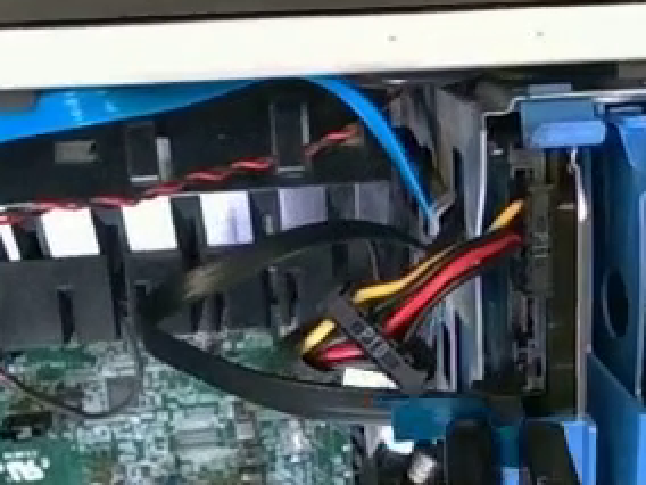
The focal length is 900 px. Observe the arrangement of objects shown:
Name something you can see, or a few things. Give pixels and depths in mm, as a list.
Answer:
- disk [562, 269]: 199 mm

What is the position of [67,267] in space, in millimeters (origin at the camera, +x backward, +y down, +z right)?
(-254, 6, -69)

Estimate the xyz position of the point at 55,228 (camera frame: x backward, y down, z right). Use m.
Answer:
(-0.249, -0.004, -0.070)

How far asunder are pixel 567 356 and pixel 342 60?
0.294 ft

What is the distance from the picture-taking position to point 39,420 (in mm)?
345

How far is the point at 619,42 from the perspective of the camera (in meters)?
0.17

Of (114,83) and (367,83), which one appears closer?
(114,83)

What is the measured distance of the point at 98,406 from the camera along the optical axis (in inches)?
13.72

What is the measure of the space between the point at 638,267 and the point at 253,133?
105mm

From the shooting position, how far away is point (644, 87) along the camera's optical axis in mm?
186

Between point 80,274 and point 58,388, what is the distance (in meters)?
0.11

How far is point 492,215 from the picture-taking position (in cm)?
19.8

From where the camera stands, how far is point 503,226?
181mm

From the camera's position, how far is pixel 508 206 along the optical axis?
189mm

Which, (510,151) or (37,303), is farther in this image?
(37,303)

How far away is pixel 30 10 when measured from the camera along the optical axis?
163 mm

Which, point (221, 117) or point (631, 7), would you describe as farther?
point (221, 117)
